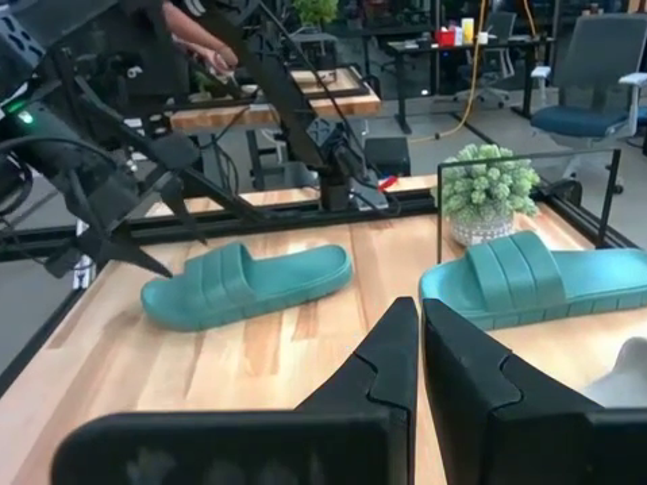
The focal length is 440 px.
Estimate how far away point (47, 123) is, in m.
0.389
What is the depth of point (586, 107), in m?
2.962
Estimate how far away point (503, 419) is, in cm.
5.5
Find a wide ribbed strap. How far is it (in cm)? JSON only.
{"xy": [513, 262], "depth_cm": 43.6}
